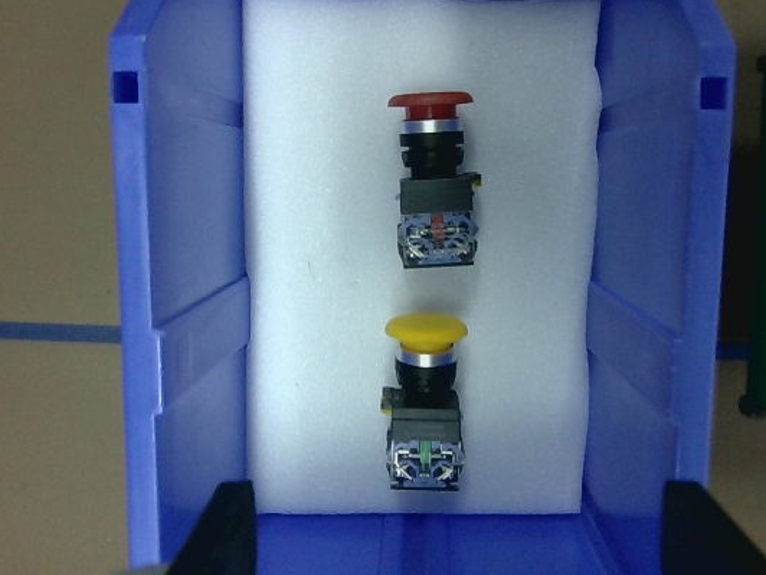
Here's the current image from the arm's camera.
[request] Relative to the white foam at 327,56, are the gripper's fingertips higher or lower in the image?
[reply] lower
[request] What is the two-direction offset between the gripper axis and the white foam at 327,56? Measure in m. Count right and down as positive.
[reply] (-0.054, -0.132)
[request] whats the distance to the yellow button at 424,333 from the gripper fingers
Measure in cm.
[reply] 14.8
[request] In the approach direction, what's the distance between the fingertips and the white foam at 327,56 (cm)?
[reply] 17.3
